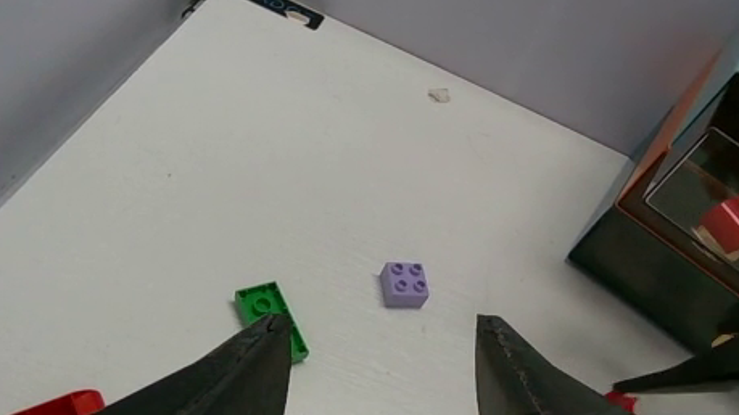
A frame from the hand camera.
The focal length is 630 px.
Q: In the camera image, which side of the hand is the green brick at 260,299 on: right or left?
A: left
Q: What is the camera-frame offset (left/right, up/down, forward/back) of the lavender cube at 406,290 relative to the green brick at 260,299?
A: right by 10.8 centimetres, then up by 0.5 centimetres, then forward by 4.0 centimetres
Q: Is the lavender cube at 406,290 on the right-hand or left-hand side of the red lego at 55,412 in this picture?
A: right
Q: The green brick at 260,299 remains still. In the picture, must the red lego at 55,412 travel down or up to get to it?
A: up
